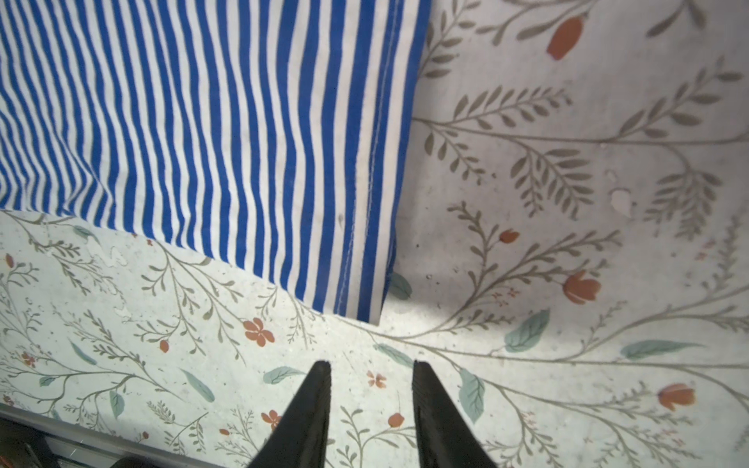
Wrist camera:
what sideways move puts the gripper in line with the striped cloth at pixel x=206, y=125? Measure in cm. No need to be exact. Left: 8 centimeters
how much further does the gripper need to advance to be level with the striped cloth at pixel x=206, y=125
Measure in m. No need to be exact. About 0.06 meters
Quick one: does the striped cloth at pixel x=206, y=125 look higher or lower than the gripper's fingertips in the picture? Higher
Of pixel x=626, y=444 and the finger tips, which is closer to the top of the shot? The finger tips
